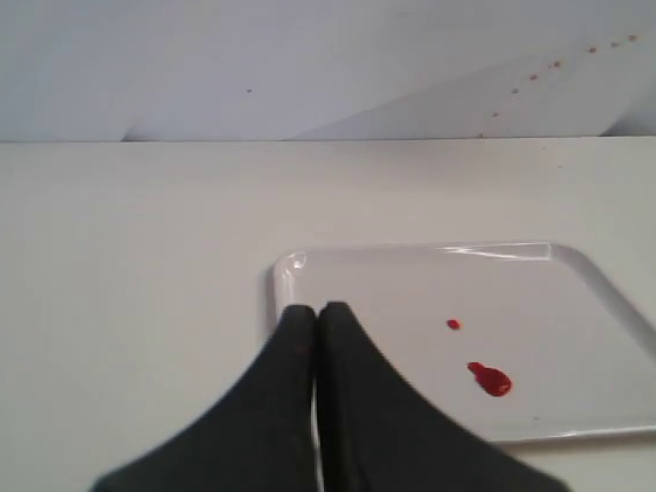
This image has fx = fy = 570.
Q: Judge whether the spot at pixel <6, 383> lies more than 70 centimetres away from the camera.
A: No.
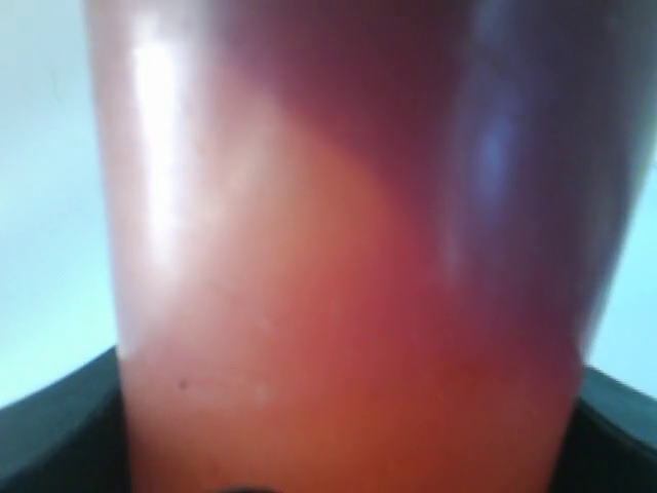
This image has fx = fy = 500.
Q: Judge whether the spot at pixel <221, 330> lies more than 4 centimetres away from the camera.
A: Yes.
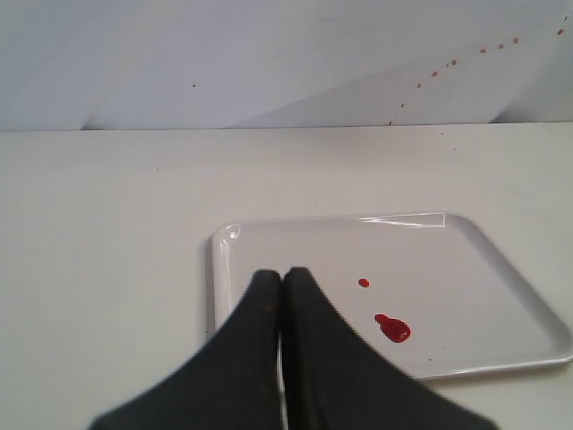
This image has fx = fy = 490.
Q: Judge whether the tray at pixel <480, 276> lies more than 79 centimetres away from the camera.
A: No.
